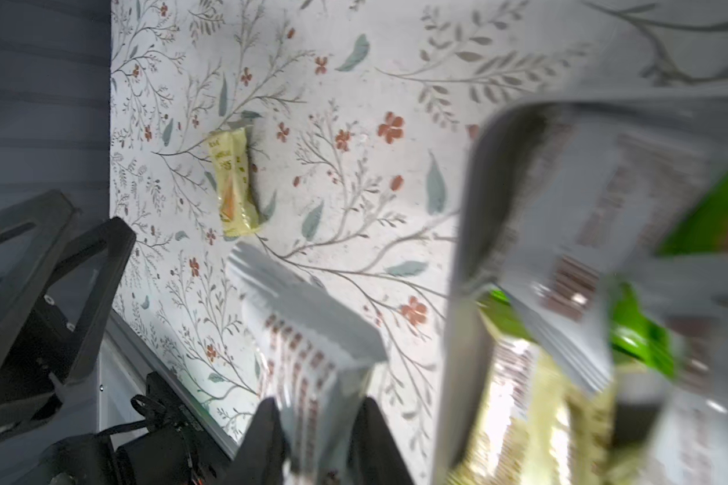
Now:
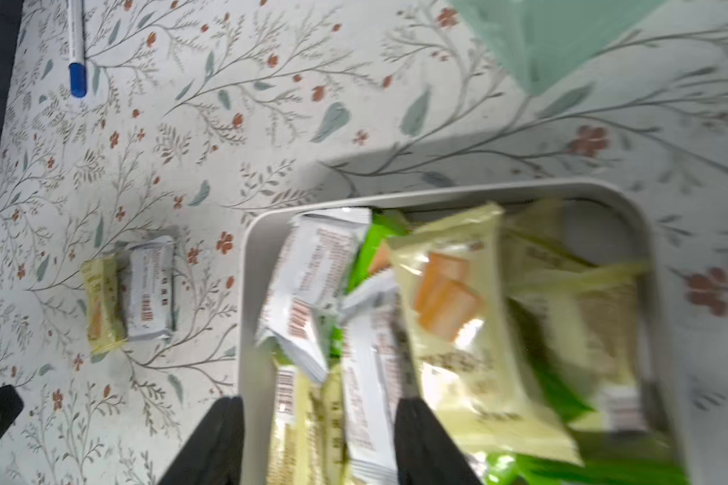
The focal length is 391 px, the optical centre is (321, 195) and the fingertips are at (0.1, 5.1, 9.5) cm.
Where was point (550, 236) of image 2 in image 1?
out of view
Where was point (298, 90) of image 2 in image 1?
out of view
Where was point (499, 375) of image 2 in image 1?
out of view
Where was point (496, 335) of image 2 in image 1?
out of view
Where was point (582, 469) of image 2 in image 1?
out of view
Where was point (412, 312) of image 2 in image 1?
out of view
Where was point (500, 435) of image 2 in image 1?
out of view
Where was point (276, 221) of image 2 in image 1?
[523, 112]
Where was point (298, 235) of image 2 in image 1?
[569, 141]
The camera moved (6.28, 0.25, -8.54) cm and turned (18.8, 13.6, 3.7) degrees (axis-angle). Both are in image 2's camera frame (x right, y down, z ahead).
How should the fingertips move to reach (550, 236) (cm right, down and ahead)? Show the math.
In image 1: out of view, so can't triangulate
Depth ≈ 18.2 cm
Right of the camera = (x - centre x) · depth / focal length = (550 - 321) · 18.2 / 391 = 10.7 cm
Down from the camera = (y - centre y) · depth / focal length = (236 - 195) · 18.2 / 391 = 1.9 cm
From the fingertips = (right, down, depth) - fingertips = (10.7, 1.9, 18.2) - (0.1, 5.1, 9.5) = (10.6, -3.2, 8.7) cm
Between the fingers? no
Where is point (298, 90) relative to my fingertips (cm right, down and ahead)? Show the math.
In image 1: out of view, so can't triangulate
Depth ≈ 30.1 cm
Right of the camera ≈ -1.8 cm
Down from the camera ≈ -7.5 cm
From the fingertips = (right, down, depth) - fingertips = (-1.8, -7.5, 30.1) - (0.1, 5.1, 9.5) = (-1.9, -12.6, 20.6) cm
Between the fingers? no
